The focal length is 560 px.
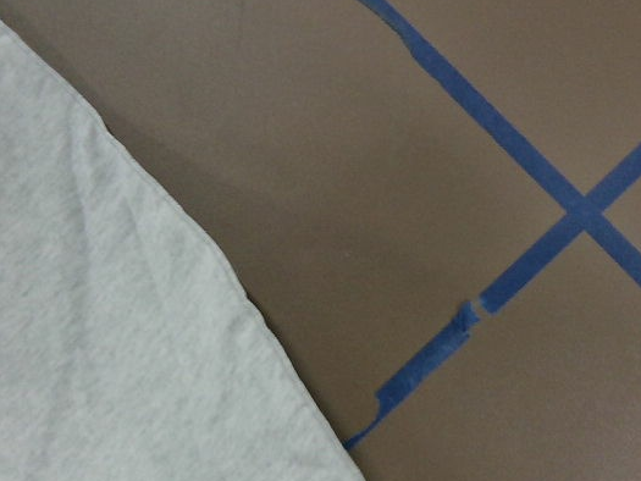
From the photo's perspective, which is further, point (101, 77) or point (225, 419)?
point (101, 77)

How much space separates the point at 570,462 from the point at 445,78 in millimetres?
173

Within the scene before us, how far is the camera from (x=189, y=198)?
25.7 cm

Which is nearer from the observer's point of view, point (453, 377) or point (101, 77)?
point (453, 377)

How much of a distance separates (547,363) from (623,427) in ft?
0.13

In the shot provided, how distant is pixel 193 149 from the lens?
260 millimetres

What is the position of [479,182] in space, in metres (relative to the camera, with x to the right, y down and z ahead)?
(0.070, -0.026, 0.250)

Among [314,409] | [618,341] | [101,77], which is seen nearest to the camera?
[314,409]

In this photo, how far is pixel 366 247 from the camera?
25.0 centimetres

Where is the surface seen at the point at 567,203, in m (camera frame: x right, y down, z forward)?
(0.107, -0.016, 0.247)

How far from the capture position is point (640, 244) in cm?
24.3

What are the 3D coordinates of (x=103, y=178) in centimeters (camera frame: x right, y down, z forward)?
(-10.0, -2.8, 25.8)

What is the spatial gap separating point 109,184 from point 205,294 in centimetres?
7.0

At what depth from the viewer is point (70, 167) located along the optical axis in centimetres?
26.0

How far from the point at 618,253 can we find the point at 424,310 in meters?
0.09

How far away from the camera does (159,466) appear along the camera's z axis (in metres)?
0.23

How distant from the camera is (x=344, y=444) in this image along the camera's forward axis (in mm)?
240

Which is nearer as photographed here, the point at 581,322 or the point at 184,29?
the point at 581,322

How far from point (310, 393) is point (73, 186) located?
14.4cm

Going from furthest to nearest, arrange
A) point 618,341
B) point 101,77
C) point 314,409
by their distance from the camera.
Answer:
point 101,77
point 618,341
point 314,409

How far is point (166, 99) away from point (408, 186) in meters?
0.12

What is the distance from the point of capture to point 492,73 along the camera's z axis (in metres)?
0.26

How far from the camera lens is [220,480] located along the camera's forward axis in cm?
22.3
